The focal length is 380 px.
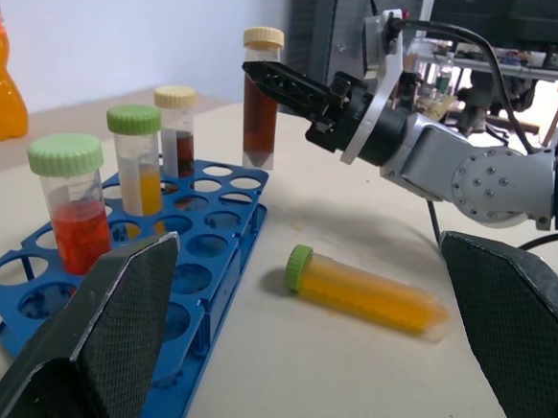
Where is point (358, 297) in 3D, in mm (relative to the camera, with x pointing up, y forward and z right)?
(-61, 261, 54)

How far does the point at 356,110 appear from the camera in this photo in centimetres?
28.7

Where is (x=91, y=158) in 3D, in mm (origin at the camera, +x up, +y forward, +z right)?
(25, 190, -94)

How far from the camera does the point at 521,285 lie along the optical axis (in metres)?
0.069

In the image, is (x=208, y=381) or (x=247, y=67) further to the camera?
(x=247, y=67)

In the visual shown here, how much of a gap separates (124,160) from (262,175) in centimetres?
13.0

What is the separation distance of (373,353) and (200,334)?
0.355 ft

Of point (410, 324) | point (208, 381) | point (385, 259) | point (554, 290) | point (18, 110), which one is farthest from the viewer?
point (18, 110)

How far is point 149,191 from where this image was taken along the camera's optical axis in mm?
271

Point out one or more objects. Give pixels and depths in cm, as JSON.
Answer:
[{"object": "brown tube", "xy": [261, 101], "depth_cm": 31.6}]

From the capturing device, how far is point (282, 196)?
1.368 ft

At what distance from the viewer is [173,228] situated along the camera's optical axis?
28.2cm

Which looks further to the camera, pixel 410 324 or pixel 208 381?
pixel 410 324

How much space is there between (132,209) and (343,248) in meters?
0.178

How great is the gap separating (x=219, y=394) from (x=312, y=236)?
17.6cm

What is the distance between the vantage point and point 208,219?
285mm

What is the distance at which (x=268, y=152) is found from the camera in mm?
347

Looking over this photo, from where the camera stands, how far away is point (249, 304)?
26.8cm
